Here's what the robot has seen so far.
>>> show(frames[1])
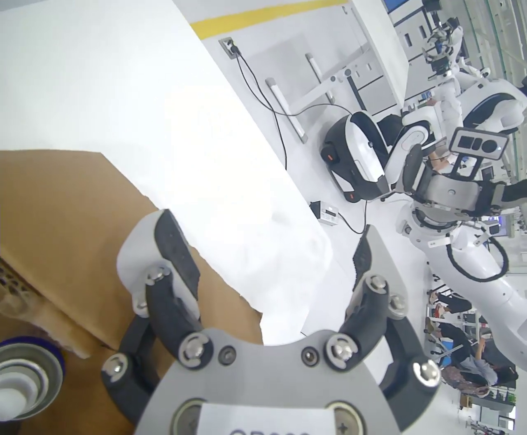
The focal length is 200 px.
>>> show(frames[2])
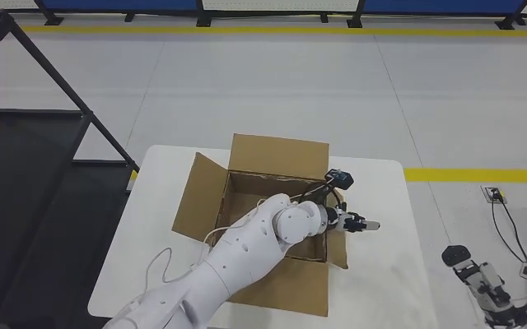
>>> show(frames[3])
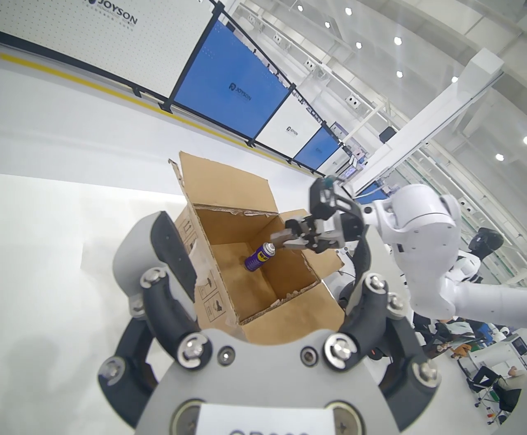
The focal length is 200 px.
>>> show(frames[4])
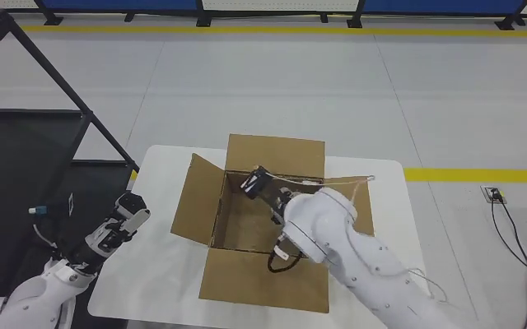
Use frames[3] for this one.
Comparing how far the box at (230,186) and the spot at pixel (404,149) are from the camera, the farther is the spot at pixel (404,149).
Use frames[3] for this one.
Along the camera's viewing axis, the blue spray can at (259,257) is 55 centimeters out.
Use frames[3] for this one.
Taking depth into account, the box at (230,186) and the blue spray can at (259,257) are 21 centimeters apart.
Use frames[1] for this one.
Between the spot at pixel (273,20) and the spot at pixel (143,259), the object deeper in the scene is the spot at pixel (273,20).
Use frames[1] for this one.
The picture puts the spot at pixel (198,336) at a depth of 6 centimeters.
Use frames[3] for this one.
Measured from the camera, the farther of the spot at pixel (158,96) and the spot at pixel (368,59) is the spot at pixel (368,59).
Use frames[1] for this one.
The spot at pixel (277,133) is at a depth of 130 centimeters.
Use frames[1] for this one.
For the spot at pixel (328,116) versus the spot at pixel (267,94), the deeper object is the spot at pixel (328,116).
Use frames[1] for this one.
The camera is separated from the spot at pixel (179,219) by 25 centimeters.
